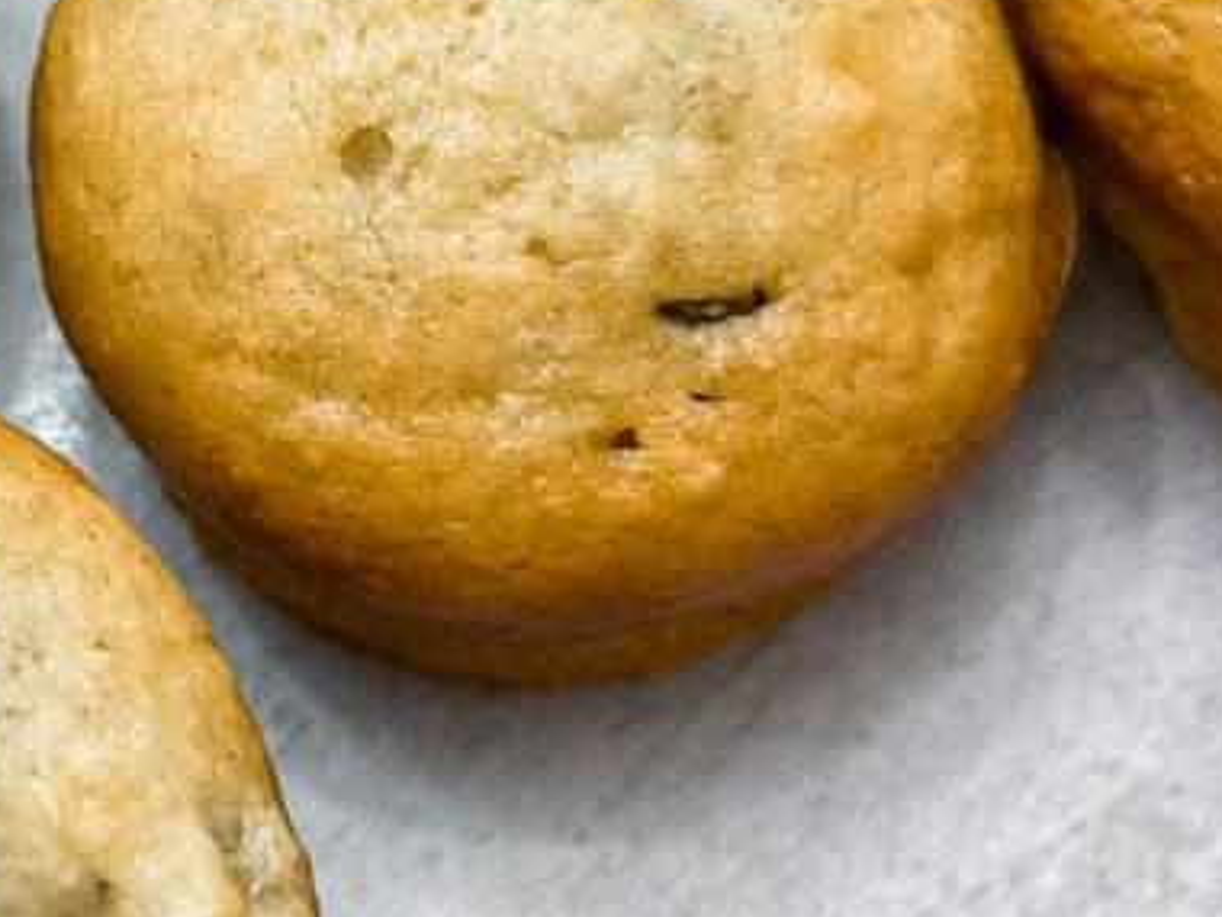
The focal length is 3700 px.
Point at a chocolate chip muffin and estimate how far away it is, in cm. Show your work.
Position in the image: (538, 185)
Endpoints: (53, 17), (1021, 361)
Size in the image = √((1021 - 53)² + (361 - 17)²) = 1027 px
Actual size ≈ 5.0 cm
Depth = focal length × actual size / size in the image = 3700 × 5.0 / 1027 = 18.0 cm
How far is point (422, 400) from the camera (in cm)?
17.7
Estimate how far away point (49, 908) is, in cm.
15.8
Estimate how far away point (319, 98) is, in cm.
18.1
